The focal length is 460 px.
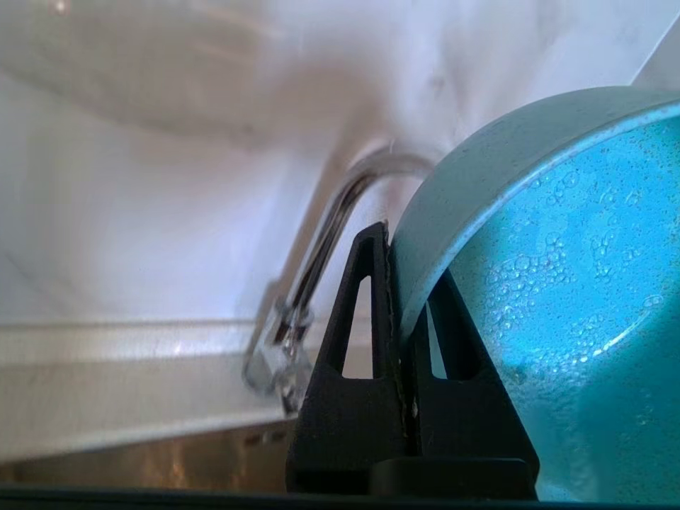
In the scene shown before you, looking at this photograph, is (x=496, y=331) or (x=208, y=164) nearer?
(x=496, y=331)

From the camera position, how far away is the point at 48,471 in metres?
0.40

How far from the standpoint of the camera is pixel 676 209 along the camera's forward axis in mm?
157

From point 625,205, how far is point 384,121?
31.9cm

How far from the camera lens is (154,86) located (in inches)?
14.35

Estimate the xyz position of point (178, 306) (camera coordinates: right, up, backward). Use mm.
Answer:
(-173, -55, -493)

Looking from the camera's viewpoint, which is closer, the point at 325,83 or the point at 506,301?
the point at 506,301

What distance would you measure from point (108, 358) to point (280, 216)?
0.23 metres

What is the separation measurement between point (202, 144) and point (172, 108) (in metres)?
0.04

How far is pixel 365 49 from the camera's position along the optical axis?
40.8 cm

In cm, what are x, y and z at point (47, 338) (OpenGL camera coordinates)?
(-28.2, -8.0, -44.2)

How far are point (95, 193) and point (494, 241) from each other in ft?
1.16

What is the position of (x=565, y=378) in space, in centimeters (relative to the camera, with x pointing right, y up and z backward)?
(9.1, -5.0, -18.3)

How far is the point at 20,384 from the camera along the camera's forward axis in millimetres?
429

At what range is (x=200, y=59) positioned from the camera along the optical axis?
366mm

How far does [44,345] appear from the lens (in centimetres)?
44.4

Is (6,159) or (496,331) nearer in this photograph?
(496,331)

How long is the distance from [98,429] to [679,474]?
1.500 ft

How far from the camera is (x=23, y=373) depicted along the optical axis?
0.44m

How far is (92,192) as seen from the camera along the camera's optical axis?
0.39m

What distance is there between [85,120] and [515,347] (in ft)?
1.15
